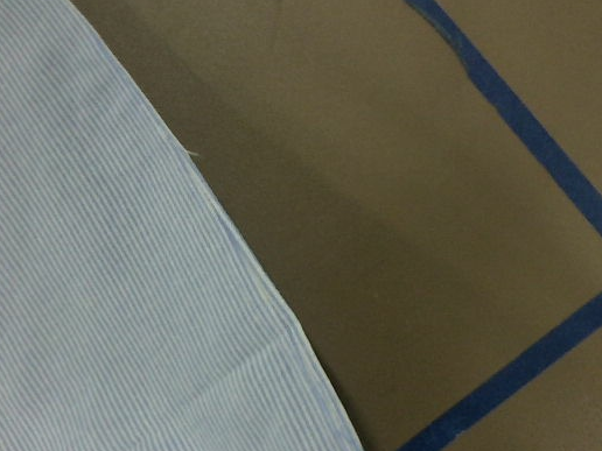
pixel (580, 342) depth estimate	19.8 cm
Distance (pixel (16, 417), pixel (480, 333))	18.7 cm
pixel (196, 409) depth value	20.9 cm
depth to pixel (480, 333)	20.3 cm
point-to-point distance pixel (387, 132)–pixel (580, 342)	10.8 cm
